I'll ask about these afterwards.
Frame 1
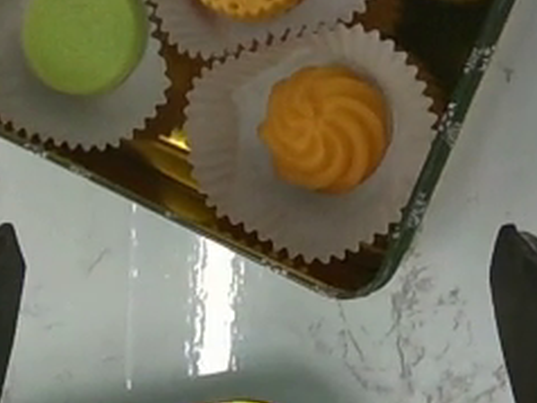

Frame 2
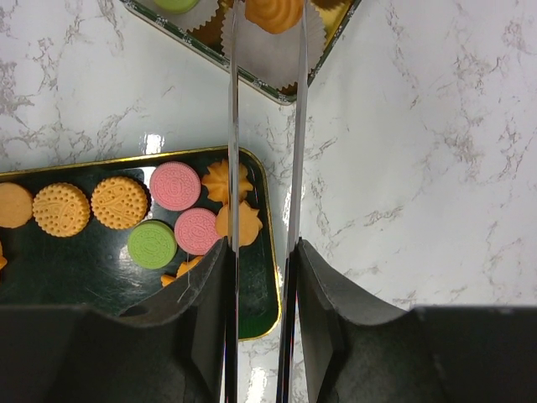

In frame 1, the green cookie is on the left.
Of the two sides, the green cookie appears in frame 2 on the left.
